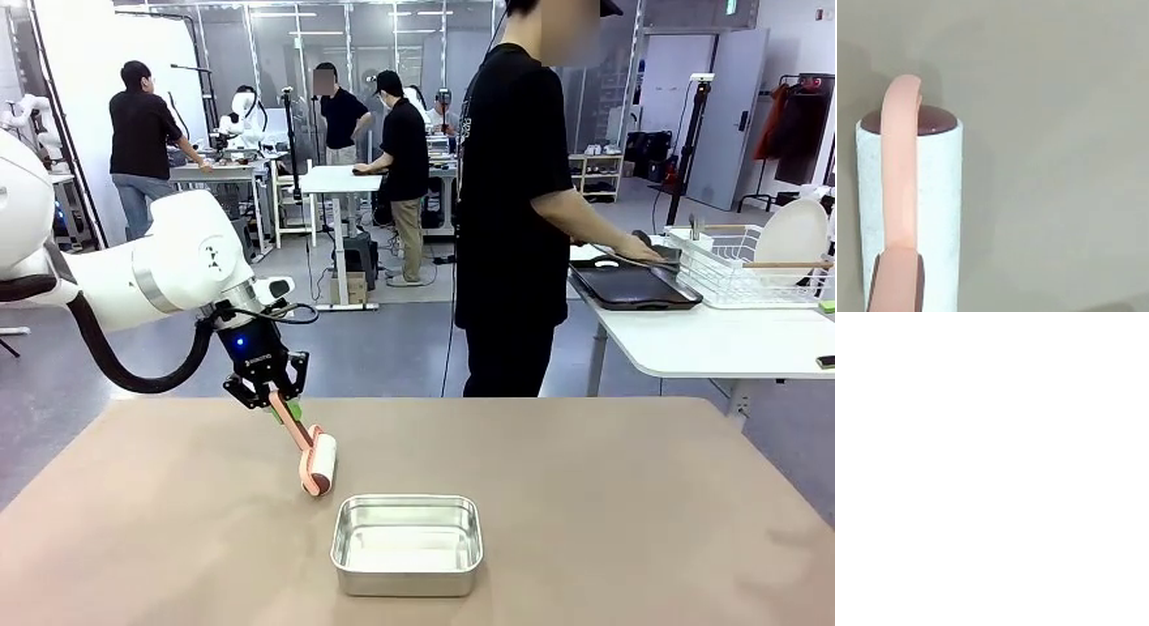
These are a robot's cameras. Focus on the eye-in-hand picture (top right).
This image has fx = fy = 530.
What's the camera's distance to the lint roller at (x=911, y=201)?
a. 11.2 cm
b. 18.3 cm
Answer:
b
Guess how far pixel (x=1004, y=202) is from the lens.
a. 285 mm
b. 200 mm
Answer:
a
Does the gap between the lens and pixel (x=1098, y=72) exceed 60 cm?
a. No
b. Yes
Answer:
a
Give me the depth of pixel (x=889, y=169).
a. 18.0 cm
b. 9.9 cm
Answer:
a
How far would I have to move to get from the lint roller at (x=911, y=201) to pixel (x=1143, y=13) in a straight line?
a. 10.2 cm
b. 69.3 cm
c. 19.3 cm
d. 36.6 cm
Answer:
c
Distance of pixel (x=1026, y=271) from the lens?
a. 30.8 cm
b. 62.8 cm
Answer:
a
